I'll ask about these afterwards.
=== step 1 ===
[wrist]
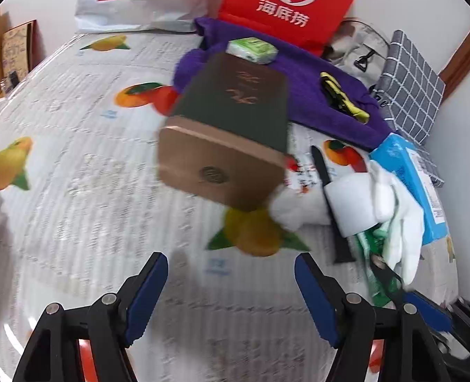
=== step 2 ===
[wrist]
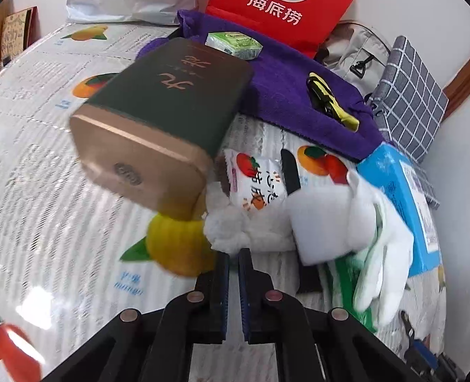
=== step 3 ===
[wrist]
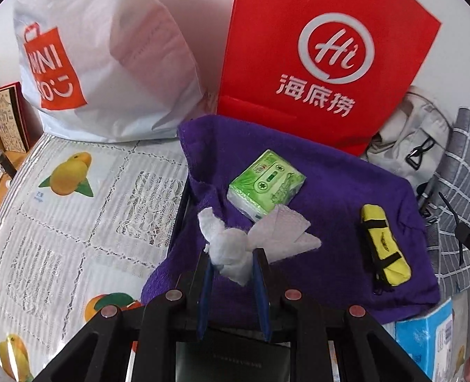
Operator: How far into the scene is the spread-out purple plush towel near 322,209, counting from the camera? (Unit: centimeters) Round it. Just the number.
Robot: 24
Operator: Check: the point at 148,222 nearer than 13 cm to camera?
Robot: no
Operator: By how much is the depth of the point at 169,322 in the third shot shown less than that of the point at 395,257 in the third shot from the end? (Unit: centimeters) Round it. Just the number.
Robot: 10
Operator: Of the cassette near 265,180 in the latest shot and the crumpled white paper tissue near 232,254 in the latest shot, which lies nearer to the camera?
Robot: crumpled white paper tissue
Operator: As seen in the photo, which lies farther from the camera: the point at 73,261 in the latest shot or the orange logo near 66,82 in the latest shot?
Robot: point at 73,261 in the latest shot
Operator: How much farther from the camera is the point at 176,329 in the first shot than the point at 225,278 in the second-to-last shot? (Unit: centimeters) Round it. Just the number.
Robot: 2
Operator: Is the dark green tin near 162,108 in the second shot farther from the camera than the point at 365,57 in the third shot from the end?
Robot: no
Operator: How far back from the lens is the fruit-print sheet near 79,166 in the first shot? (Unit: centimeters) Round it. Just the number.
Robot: 14
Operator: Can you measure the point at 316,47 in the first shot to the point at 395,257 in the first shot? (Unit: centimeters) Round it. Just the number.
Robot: 41
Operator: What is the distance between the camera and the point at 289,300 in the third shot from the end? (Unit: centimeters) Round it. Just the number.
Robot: 14
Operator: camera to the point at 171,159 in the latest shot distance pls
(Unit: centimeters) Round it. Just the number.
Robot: 24
